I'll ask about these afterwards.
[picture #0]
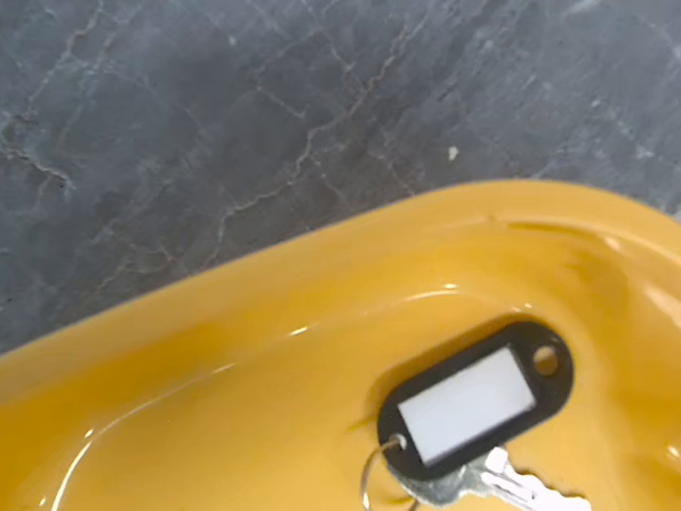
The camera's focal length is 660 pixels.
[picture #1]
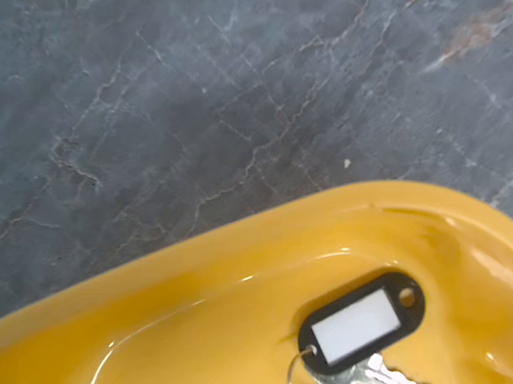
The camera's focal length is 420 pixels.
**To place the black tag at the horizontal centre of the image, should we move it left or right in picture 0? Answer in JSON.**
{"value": "left"}

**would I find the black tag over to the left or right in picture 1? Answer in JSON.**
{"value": "right"}

